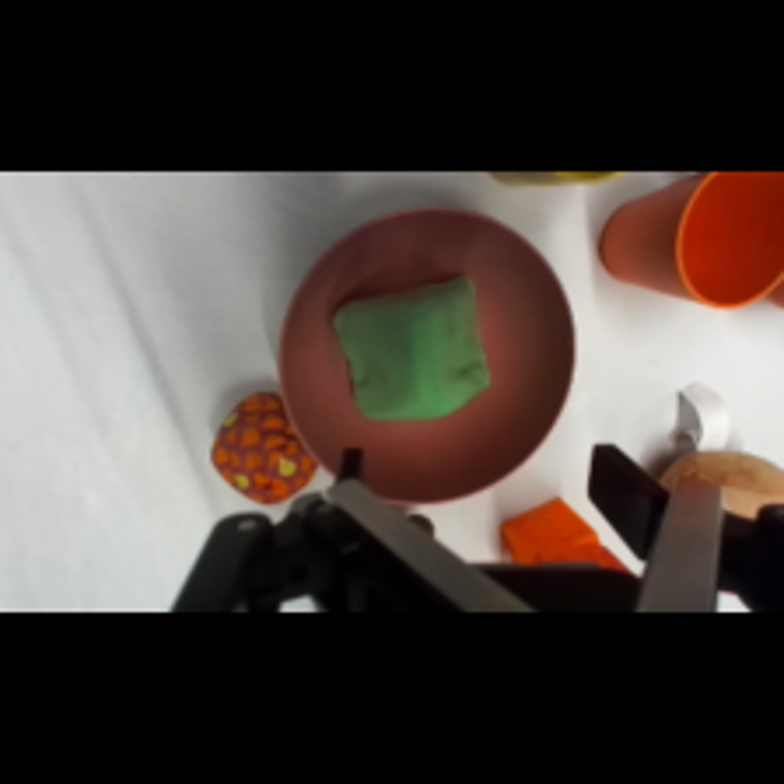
Prompt: Determine the physical width of the pink bowl at (526,323). Answer in centimetres. Answer in a sentence.
Response: It's about 17.3 centimetres across.

Prompt: The pink bowl at (526,323) or the orange block at (554,533), farther from camera? Answer in a sentence.
Response: The orange block lies farther out.

